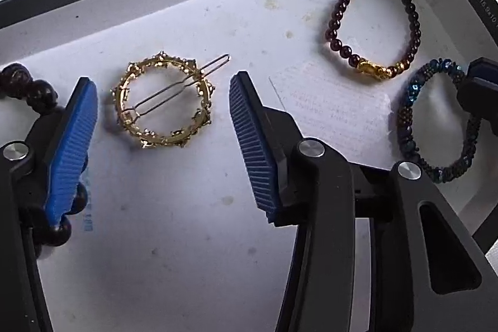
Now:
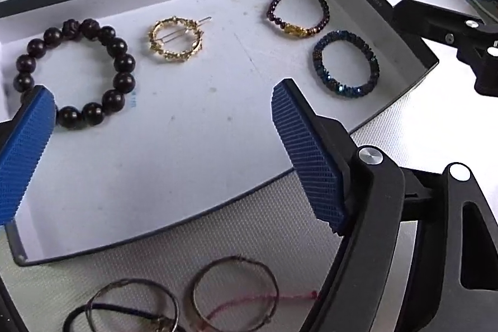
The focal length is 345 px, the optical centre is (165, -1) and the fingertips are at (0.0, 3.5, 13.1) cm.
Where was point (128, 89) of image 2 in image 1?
[74, 210]
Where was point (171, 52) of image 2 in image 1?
[152, 133]
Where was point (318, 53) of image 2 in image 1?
[406, 113]
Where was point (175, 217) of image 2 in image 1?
out of view
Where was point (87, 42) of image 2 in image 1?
[15, 103]
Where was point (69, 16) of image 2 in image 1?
out of view
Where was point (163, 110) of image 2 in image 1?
[138, 240]
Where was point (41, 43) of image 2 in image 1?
out of view
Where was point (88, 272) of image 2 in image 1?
out of view
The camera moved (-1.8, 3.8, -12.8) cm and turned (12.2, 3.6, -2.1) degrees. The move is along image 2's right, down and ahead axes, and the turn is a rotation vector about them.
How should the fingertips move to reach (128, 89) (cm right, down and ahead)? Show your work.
Same point in image 1: (74, 210)
Lens distortion: too large to triangulate
Estimated depth: about 21.2 cm
Right of the camera: about -2.3 cm
Down from the camera: about 5.7 cm
From the fingertips = (right, down, depth) - fingertips = (-2.3, 5.7, 21.2) - (0.0, 3.5, 13.1) = (-2.3, 2.2, 8.1) cm
If I closed now, would that point be between the fingertips? no
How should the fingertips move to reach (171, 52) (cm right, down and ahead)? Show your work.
Same point in image 1: (152, 133)
Lens distortion: small
Corrected for the turn = (152, 133) rotated by (-12.2, -3.6, 2.1) degrees = (120, 227)
Disparity in y = 227 - 52 = 175 px
Pixels from centre = 227 - (-1) = 228 px
Depth = (focal length * move down - pixels from centre * move ahead) / disparity = (345 * 3.8 - 228 * (-12.8)) / 175 = (1311 - (-2918.4)) / 175 = 4229.4 / 175 = 24.2 cm
Right of the camera = (x - centre x) * depth / focal length = (171 - 165) * 24.2 / 345 = 0.4 cm
Down from the camera = (y - centre y) * depth / focal length = (52 - (-1)) * 24.2 / 345 = 3.7 cm
From the fingertips = (right, down, depth) - fingertips = (0.4, 3.7, 24.2) - (0.0, 3.5, 13.1) = (0.4, 0.2, 11.1) cm
If I closed now, would that point be between the fingertips? no
